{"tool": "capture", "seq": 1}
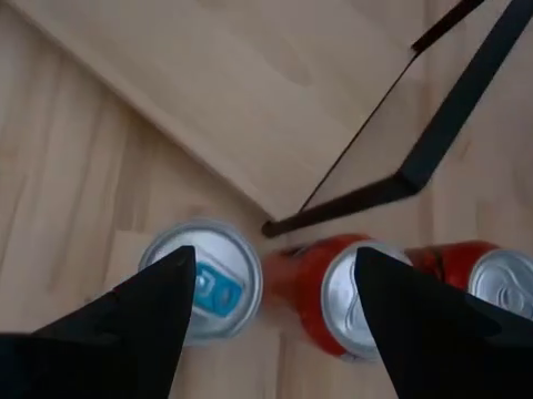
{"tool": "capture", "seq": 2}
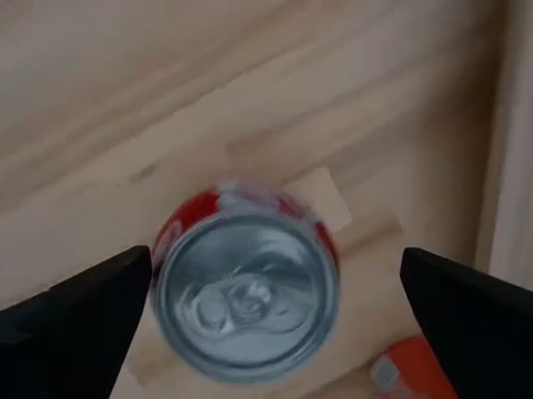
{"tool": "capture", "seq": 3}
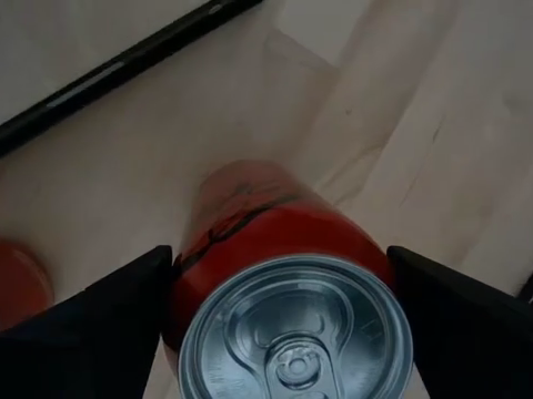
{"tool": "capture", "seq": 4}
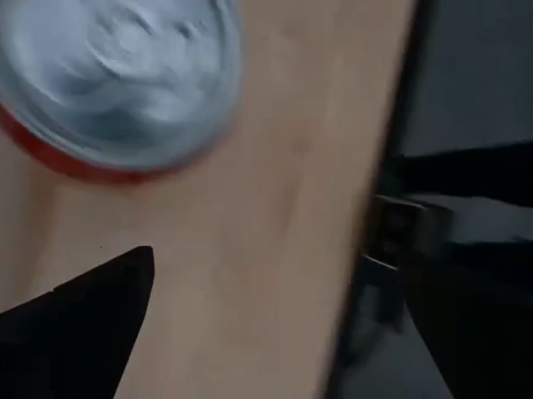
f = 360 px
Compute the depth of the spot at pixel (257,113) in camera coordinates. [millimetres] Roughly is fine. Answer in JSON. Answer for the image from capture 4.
{"answer_mm": 218}
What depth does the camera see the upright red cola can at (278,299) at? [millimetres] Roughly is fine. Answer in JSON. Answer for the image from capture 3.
{"answer_mm": 86}
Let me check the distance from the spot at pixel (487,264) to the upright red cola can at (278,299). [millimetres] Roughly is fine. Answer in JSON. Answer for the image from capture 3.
{"answer_mm": 221}
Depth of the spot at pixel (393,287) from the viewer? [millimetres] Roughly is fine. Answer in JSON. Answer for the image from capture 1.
{"answer_mm": 86}
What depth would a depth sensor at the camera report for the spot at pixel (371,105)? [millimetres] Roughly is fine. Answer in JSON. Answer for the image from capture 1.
{"answer_mm": 295}
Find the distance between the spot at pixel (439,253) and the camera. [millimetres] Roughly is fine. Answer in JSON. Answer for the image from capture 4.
{"answer_mm": 219}
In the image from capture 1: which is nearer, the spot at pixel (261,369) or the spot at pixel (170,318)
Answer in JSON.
{"answer": "spot at pixel (170,318)"}
